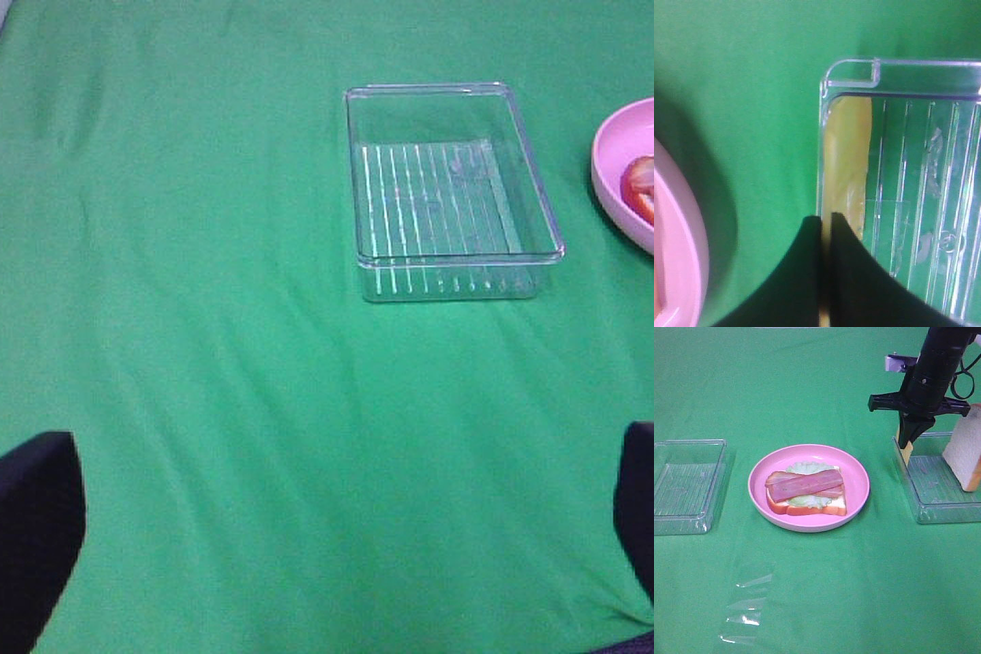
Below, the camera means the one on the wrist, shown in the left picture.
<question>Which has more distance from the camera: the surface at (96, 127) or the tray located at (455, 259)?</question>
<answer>surface at (96, 127)</answer>
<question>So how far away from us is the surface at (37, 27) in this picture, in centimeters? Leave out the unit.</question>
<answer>67.6</answer>
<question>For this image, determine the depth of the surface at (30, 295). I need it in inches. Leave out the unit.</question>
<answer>18.3</answer>
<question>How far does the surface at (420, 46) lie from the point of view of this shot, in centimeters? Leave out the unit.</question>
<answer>65.6</answer>
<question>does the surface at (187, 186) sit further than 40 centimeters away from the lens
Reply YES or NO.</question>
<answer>YES</answer>
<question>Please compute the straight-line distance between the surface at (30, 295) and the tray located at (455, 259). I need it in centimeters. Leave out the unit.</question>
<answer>28.7</answer>
